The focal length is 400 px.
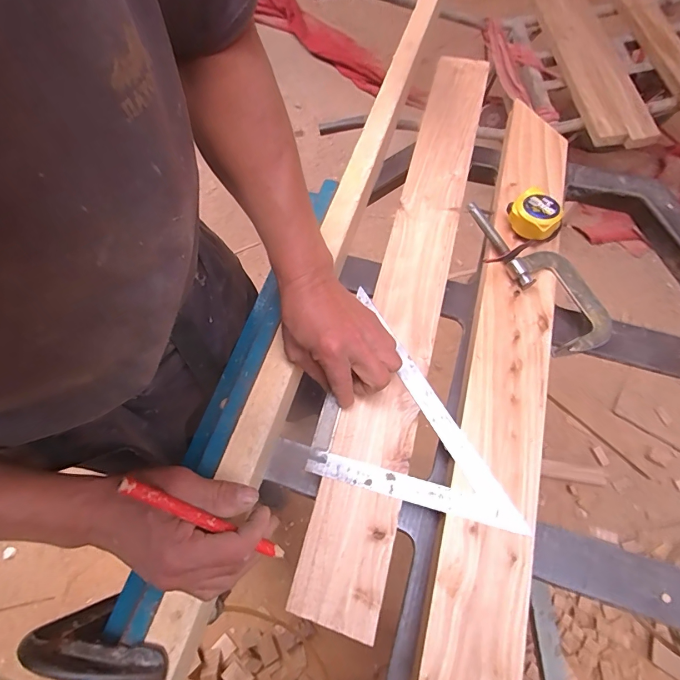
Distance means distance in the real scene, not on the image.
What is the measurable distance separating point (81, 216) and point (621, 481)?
56.21 inches

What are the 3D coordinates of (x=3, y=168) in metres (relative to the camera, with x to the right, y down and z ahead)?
(-0.149, -0.076, 0.176)

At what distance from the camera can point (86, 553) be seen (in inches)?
43.63

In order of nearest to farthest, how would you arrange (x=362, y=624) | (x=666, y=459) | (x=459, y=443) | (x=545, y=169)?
1. (x=362, y=624)
2. (x=459, y=443)
3. (x=545, y=169)
4. (x=666, y=459)

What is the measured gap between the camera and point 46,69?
0.569ft

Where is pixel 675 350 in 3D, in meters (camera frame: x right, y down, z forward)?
(0.393, 0.012, 0.465)

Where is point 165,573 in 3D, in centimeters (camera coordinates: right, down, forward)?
(-12.4, 16.6, 28.4)

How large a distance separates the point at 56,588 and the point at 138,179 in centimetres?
128.0

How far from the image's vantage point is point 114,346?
27.5 centimetres

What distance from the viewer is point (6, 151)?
174mm

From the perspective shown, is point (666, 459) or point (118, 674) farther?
point (666, 459)

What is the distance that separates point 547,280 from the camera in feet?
1.535

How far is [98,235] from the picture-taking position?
0.743ft

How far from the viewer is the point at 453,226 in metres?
0.506

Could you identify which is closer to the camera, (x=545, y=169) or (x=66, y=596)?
(x=545, y=169)

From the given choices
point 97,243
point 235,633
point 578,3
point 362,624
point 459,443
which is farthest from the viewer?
point 578,3

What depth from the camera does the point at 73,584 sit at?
3.473 feet

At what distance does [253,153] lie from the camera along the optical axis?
13.39 inches

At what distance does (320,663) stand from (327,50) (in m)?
2.621

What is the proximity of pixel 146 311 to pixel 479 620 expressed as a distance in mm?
362

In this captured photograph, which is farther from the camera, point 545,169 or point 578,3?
point 578,3

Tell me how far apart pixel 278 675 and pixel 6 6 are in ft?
4.022

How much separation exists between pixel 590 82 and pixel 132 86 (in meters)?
1.732
